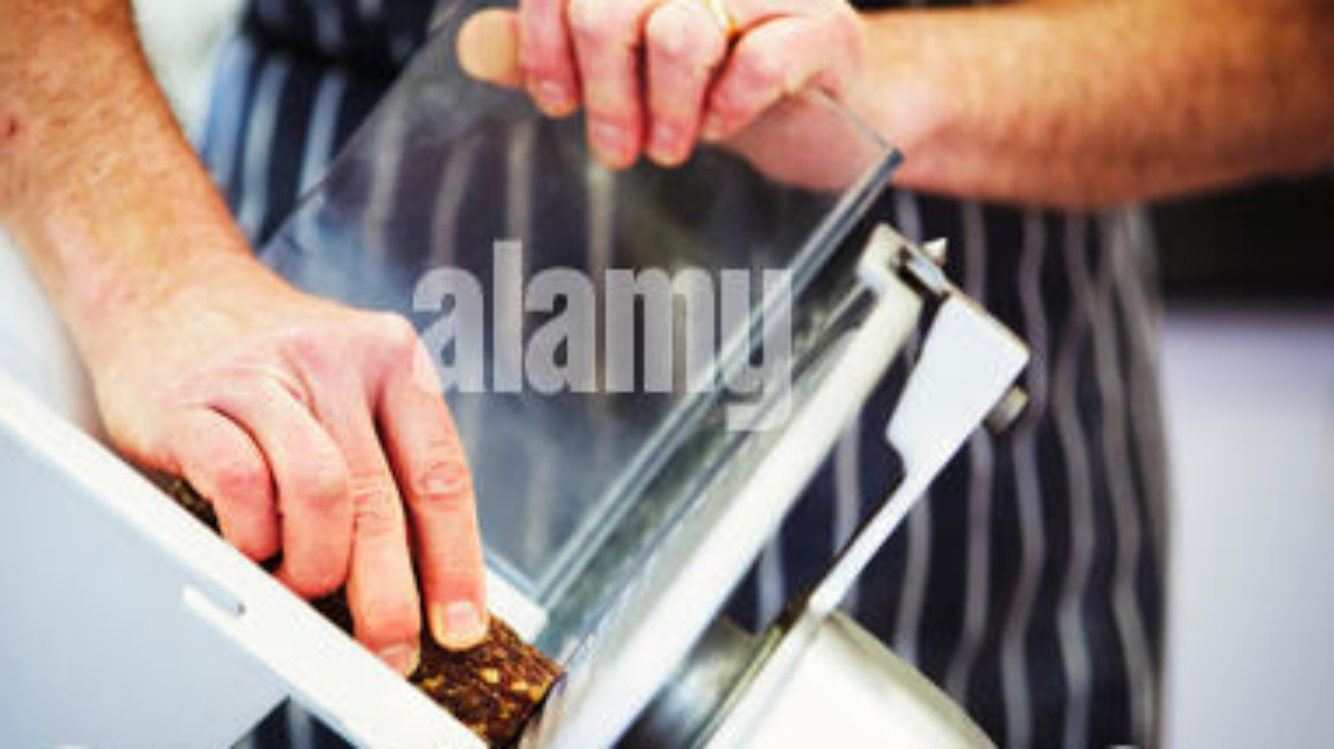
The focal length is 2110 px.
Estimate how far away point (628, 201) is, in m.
0.774
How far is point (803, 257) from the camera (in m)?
0.730
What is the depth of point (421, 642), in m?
0.614
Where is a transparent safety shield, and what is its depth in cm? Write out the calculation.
Location: (586, 295)
Edge pixels: (341, 155), (768, 407)
Size in the image = sqrt((768 - 341)^2 + (407 - 155)^2) = 496 px
Real size: about 18.0 cm
Depth = focal length * real size / size in the image = 2110 * 18.0 / 496 = 76.6 cm
